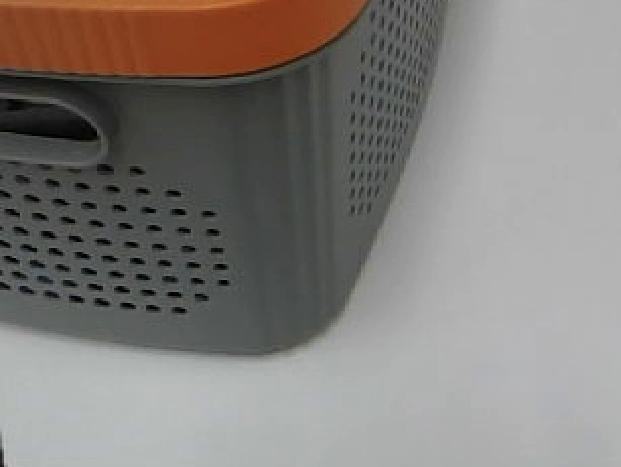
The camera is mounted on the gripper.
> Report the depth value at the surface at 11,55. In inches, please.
~11.2 in
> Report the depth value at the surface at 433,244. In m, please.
~0.458 m
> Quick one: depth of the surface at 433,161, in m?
~0.493 m
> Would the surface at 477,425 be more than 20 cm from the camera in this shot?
Yes
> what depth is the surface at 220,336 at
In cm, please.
~40.8 cm
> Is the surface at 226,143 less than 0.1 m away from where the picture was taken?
No
